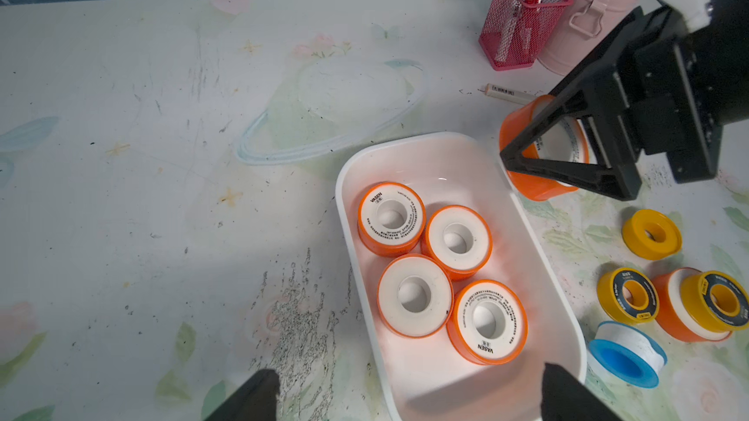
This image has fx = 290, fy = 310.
**does the yellow spool at (653, 238) fall within 0.18 meters of gripper tips
Yes or no?**
no

**I'm aiming for the blue spool at (618, 359): left or right from here?**
right

**how do i move the hand so it points straight at the red basket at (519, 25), left/right and up/down
In m, please. Leave out the unit. Use signs: + is right and up.**
(+0.155, +0.112)

**How far in the gripper's pointing direction does the blue spool at (618, 359) lie beyond the fingertips, in m? Leave out the unit.**
0.119

**How far must the jaws travel forward to reach the level of the red basket, in m? Leave out the unit.**
0.401

